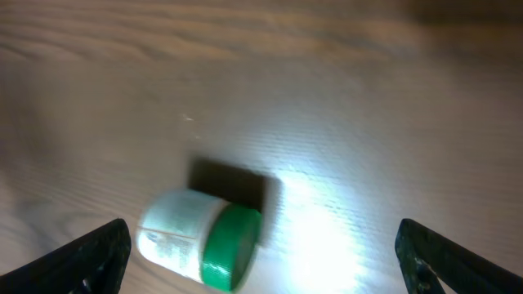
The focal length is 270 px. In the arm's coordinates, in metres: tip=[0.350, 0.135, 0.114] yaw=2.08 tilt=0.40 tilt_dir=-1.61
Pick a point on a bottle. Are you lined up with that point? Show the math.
Bottle: at (198, 229)
Spot straight below the gripper: (314, 157)
Gap right in the picture ≈ -0.075 m
Gap up in the picture ≈ -0.050 m
Picture right, in the arm's axes = (cos(yaw), sin(yaw)) = (cos(2.08), sin(2.08)) = (-0.487, 0.873)
Picture up, in the arm's axes = (-sin(yaw), cos(yaw)) = (-0.873, -0.487)
Move = gap right × picture right + gap up × picture up = -0.075 × (-0.487, 0.873) + (-0.050) × (-0.873, -0.487) = (0.080, -0.041) m
Goal = tip + move = (0.350, 0.135) + (0.080, -0.041) = (0.430, 0.094) m
Length of the move = √(0.080² + (-0.041)²) = 0.090 m
Lined up (within 0.02 m)? 0.090 ≥ 0.02, so no
